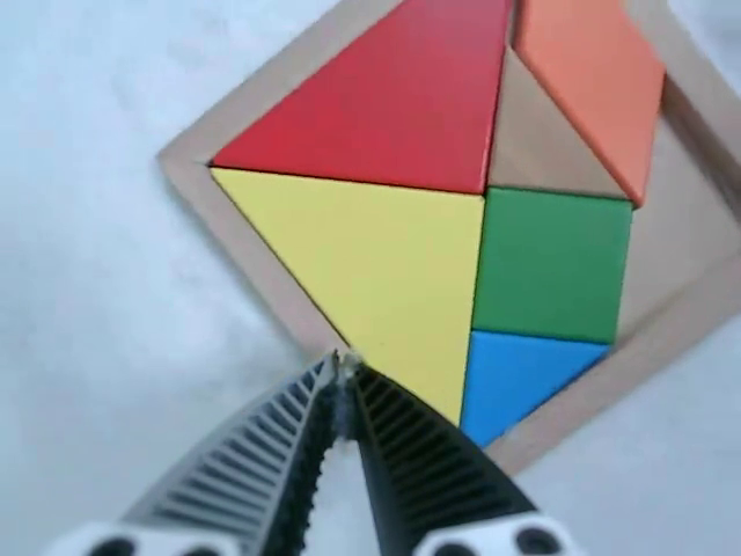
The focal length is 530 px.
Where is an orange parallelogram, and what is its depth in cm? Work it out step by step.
Pixel: (591, 81)
Edges: (564, 114), (651, 48)
Apparent size = √((651 - 564)² + (114 - 48)²) = 109 px
True size ≈ 2.4 cm
Distance = focal length × true size / apparent size = 530 × 2.4 / 109 = 11.7 cm
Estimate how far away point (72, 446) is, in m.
0.138
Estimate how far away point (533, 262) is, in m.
0.119
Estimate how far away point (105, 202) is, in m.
0.132
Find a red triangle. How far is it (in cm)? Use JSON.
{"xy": [382, 104], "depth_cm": 12.0}
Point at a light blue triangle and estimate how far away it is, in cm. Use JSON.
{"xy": [515, 375], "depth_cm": 12.1}
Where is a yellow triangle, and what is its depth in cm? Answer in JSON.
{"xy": [371, 266], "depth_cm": 12.1}
